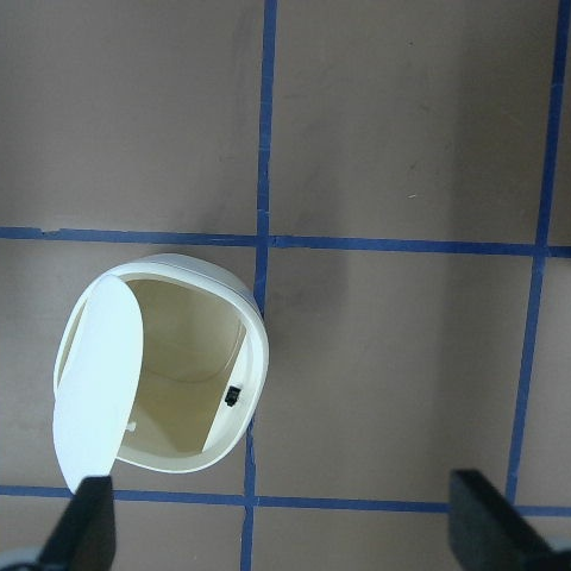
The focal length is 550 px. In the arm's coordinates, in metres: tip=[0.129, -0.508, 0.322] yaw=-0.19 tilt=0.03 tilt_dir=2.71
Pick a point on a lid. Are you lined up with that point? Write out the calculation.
Lid: pixel (95, 393)
Spot straight below the gripper: (264, 353)
Error right in the picture ≈ -0.092 m
Error up in the picture ≈ -0.009 m
Picture right, in the arm's axes = (cos(yaw), sin(yaw)) = (cos(-0.19), sin(-0.19)) = (0.982, -0.189)
Picture up, in the arm's axes = (-sin(yaw), cos(yaw)) = (0.189, 0.982)
Move = error right × picture right + error up × picture up = -0.092 × (0.982, -0.189) + (-0.009) × (0.189, 0.982) = (-0.092, 0.009) m
Goal = tip + move = (0.129, -0.508) + (-0.092, 0.009) = (0.037, -0.499) m
Length of the move = √((-0.092)² + 0.009²) = 0.092 m
Lined up (within 0.02 m)? 0.092 ≥ 0.02, so no
